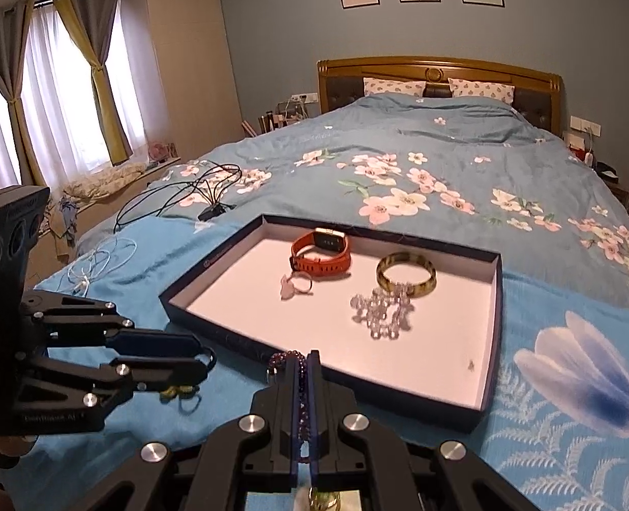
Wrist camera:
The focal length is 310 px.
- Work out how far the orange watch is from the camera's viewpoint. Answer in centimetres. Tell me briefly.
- Estimated at 32.2 cm.
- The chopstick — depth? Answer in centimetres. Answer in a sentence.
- I don't see the chopstick anywhere in the frame.
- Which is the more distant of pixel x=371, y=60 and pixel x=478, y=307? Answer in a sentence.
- Pixel x=371, y=60 is farther.
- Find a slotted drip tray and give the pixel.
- No slotted drip tray in view, so I can't say.
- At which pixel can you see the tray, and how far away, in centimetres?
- x=493, y=321, 22.5 cm
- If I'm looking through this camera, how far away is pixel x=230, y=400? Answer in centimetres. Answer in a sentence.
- It's 21.0 cm away.
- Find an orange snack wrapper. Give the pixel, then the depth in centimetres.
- I don't see any orange snack wrapper in this image.
